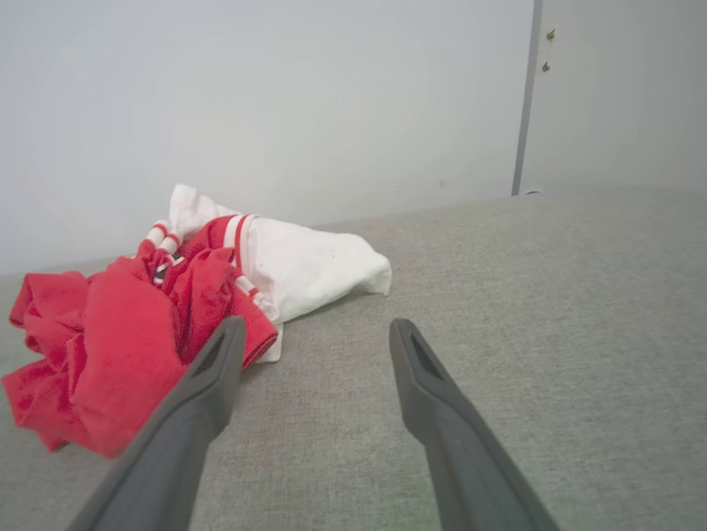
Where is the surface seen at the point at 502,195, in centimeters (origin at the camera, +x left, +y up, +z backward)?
(-20.9, 9.9, -54.0)

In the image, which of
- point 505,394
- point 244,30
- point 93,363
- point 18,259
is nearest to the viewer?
point 93,363

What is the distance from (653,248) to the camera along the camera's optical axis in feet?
0.89

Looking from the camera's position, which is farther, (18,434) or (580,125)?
(580,125)

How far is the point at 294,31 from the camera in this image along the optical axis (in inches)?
15.95

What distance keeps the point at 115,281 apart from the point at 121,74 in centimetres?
37.4

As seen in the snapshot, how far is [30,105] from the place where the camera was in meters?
0.41

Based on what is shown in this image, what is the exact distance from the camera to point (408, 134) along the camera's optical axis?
482mm

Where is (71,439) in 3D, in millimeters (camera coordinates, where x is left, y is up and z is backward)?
(133, -83, -156)

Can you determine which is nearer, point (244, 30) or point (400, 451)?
point (400, 451)

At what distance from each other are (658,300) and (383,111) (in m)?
0.35

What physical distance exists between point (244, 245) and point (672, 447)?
22.6cm

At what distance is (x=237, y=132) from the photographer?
0.46 m

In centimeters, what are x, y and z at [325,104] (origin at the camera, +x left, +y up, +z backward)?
(3.5, 20.0, -45.1)

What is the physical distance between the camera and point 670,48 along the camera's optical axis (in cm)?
49.7

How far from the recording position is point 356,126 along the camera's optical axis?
468 millimetres

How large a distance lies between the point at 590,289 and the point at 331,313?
0.16 meters

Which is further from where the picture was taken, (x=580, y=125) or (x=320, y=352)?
(x=580, y=125)

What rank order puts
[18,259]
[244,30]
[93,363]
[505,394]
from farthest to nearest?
[18,259], [244,30], [505,394], [93,363]

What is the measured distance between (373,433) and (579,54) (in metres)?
0.55

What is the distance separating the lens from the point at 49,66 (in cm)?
38.7

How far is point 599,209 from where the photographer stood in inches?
13.15

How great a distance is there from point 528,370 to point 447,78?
0.38m
